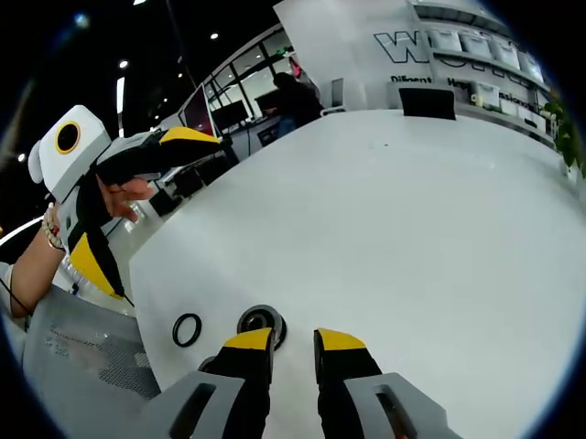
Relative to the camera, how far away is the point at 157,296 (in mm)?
242

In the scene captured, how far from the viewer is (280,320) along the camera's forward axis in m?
0.14

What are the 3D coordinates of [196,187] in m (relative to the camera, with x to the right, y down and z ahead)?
(-1.796, -0.846, 3.138)

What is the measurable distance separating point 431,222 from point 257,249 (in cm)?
22.1

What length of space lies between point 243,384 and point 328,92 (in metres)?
2.54

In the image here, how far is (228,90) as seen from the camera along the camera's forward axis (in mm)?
3214

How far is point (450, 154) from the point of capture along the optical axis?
0.28 metres

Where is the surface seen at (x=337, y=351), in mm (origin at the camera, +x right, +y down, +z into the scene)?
(19, 54, 75)

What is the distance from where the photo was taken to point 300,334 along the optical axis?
0.485ft

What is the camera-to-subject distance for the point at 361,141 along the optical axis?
44.8 centimetres

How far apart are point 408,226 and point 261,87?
13.457 feet

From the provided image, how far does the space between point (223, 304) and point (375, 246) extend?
0.583 ft

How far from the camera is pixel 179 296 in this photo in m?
0.23

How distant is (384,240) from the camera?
194 millimetres

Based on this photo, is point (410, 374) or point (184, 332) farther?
point (184, 332)

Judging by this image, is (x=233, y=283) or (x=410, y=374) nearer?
(x=410, y=374)

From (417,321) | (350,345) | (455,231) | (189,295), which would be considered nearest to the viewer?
(350,345)
